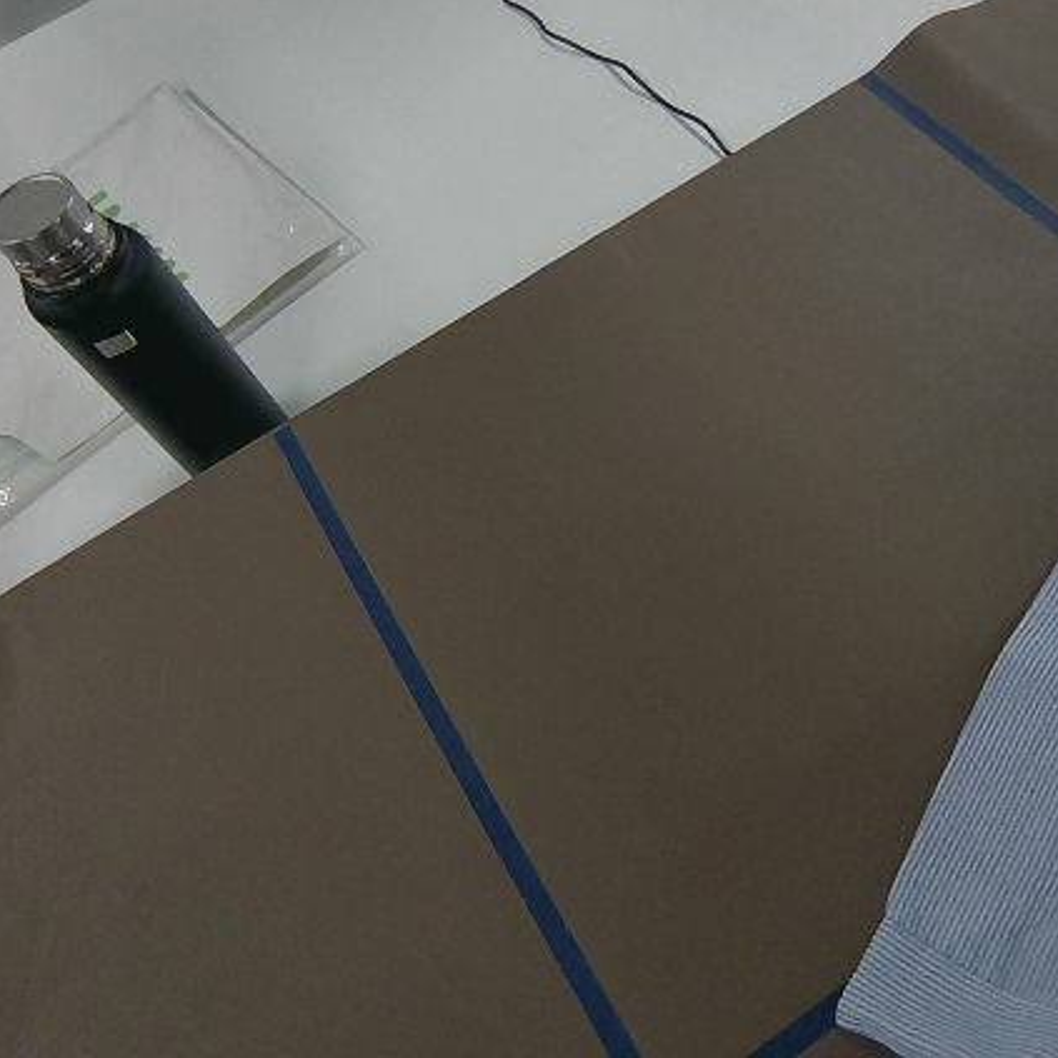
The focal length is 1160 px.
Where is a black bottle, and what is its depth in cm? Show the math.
Pixel: (98, 283)
Edge pixels: (83, 366), (173, 276)
Size in pixels = sqrt((173 - 83)^2 + (366 - 276)^2) = 127 px
Physical size ≈ 6.7 cm
Depth = focal length * physical size / size in pixels = 1160 * 6.7 / 127 = 61.2 cm
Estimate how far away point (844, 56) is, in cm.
86.8
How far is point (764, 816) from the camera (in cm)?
48.1
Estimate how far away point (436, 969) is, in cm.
47.3
